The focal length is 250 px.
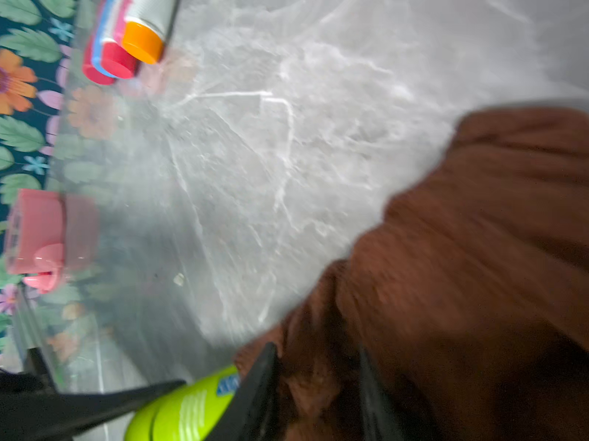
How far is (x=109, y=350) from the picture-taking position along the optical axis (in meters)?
0.243

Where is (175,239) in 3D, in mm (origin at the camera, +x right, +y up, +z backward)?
(-89, -13, -193)

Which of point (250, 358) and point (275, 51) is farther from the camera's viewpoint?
point (275, 51)

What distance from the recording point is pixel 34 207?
38.1 centimetres

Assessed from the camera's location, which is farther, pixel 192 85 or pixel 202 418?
pixel 192 85

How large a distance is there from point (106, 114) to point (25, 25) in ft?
1.272

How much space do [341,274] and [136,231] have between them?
0.204 meters

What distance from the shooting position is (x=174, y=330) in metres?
0.182

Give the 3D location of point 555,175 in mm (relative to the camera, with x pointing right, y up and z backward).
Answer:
(80, 13, -70)

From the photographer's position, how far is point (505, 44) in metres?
0.080

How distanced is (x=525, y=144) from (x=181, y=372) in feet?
0.705

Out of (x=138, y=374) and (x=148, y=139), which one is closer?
(x=138, y=374)

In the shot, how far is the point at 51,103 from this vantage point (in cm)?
52.1

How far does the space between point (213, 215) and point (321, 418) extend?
122mm

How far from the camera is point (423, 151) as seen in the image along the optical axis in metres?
0.094

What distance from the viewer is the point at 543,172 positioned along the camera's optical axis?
72 mm

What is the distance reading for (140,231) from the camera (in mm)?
226
